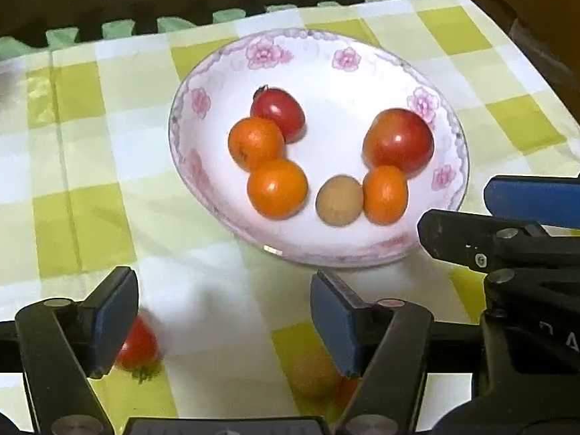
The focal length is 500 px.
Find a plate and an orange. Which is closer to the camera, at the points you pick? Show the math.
Plate: pixel (342, 79), depth ~ 35.0 cm
Orange: pixel (275, 185), depth ~ 26.5 cm
Compare the depths: 26.5 < 35.0
Closer to the camera: orange
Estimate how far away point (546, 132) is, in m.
0.346
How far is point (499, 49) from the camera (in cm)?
40.1
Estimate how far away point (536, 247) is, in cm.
11.6
